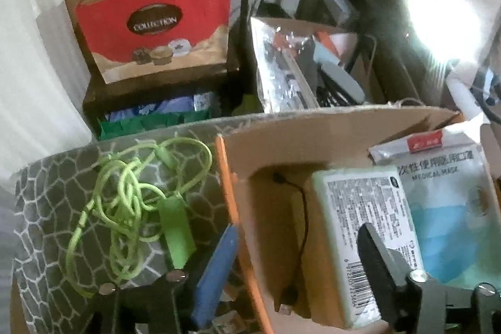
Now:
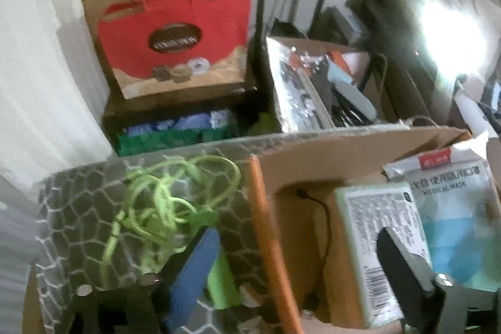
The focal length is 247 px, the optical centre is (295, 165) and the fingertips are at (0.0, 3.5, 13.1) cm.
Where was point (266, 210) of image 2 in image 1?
[239, 195]
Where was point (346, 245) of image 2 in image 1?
[325, 235]
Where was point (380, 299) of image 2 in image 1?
[363, 296]
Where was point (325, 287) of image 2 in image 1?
[304, 280]
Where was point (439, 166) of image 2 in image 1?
[429, 149]
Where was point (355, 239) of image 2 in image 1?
[335, 229]
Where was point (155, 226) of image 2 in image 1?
[122, 214]
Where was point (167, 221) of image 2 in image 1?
[133, 208]
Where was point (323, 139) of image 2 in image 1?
[302, 118]
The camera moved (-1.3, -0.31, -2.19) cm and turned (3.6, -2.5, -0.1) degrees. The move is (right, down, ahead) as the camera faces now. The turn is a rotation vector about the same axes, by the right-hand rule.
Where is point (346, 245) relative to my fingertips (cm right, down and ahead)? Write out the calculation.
In image 1: (325, 235)
Lens distortion: too large to triangulate
Depth by eye: about 19.6 cm
Right of the camera: about 4.2 cm
Down from the camera: about 6.7 cm
From the fingertips = (right, down, depth) - fingertips = (4.2, 6.7, 19.6) - (0.0, 3.5, 13.1) = (4.2, 3.2, 6.5) cm
Is that point where the fingertips would close? no
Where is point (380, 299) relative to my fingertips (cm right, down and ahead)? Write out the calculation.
In image 1: (363, 296)
Lens distortion: too large to triangulate
Depth by eye: about 16.9 cm
Right of the camera: about 6.8 cm
Down from the camera: about 10.8 cm
From the fingertips = (right, down, depth) - fingertips = (6.8, 10.8, 16.9) - (0.0, 3.5, 13.1) = (6.8, 7.3, 3.8) cm
Is that point where the fingertips would close? no
